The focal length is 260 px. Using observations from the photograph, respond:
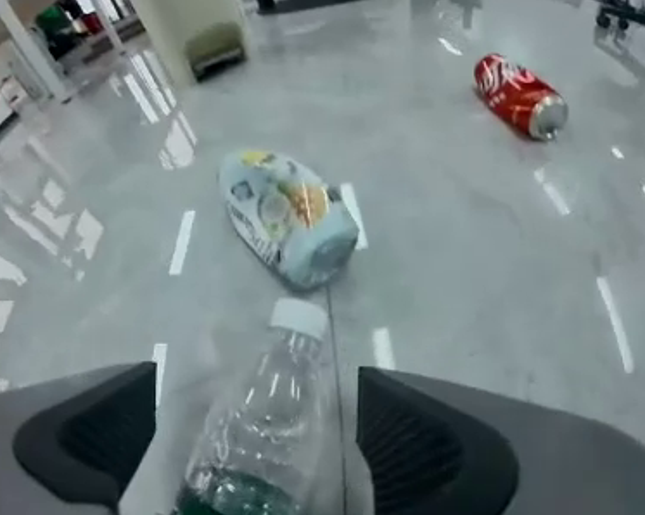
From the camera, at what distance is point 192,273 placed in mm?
223

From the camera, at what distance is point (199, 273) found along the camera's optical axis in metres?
0.223

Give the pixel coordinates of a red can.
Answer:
(521, 94)

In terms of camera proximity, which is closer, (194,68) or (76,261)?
(76,261)

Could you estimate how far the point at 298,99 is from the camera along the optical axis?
365 millimetres

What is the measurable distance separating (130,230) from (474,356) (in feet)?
1.195

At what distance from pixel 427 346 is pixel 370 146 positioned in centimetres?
21.7

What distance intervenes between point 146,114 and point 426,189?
578mm

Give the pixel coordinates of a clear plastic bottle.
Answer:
(236, 496)

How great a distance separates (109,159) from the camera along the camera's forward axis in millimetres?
363

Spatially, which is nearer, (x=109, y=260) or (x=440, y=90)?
(x=109, y=260)

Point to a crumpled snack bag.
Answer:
[289,215]

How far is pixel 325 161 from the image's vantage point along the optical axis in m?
0.283

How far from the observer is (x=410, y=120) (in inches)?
12.12

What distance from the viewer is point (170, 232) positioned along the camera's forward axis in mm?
253

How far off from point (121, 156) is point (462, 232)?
0.524 metres

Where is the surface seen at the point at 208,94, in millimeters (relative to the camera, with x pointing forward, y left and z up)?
(432, 216, 332)

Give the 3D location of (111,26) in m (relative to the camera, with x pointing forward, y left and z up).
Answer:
(1.109, 1.469, 1.761)

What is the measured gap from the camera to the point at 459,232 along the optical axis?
8.83 inches

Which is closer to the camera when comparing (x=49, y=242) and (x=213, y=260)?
(x=213, y=260)
